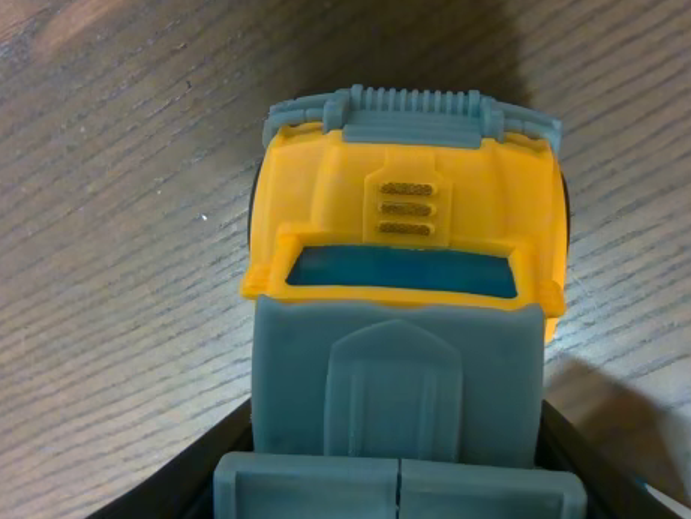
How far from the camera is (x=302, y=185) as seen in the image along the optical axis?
8.1 cm

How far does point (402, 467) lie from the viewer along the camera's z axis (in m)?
0.07

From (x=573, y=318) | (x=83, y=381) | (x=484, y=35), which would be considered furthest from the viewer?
(x=83, y=381)

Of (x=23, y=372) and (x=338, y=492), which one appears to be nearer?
(x=338, y=492)

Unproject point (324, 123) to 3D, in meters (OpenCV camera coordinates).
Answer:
(-0.003, -0.023, 0.084)

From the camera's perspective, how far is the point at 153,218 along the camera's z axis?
13.3cm

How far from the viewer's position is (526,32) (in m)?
0.10

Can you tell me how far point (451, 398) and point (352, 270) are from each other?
0.02 meters

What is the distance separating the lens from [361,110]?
0.08 metres

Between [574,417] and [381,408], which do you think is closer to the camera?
[381,408]

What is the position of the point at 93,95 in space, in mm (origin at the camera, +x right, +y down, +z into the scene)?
(-60, -39, 121)

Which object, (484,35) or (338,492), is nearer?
(338,492)

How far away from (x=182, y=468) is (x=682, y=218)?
0.397ft

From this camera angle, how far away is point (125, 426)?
16.6 centimetres

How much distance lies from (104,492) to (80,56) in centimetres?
14.6

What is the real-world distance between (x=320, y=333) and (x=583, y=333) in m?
0.09

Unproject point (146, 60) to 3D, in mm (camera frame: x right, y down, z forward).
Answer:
(-46, -46, 116)

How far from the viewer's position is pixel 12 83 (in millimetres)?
123

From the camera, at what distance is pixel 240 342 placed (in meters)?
0.15

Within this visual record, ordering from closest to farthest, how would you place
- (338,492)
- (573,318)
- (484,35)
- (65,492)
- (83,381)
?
(338,492), (484,35), (573,318), (83,381), (65,492)

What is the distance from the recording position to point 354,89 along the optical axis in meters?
0.09

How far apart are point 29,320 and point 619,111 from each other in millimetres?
171

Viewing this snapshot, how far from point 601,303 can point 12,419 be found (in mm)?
189
